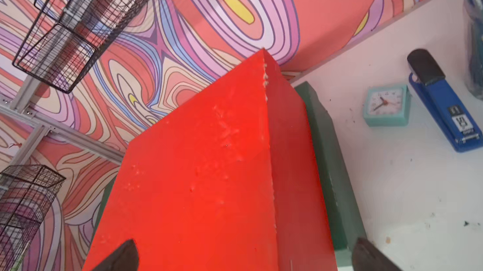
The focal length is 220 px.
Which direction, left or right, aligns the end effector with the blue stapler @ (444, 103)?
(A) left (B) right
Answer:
(B) right
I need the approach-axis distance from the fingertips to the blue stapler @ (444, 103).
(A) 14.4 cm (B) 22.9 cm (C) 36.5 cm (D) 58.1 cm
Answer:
(B) 22.9 cm
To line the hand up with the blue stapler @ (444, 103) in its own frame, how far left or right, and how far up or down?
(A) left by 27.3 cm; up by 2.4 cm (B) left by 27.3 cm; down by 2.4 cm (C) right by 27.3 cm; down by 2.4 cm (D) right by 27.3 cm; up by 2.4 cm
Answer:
(C) right by 27.3 cm; down by 2.4 cm
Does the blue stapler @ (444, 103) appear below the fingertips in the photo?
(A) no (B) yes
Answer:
(A) no
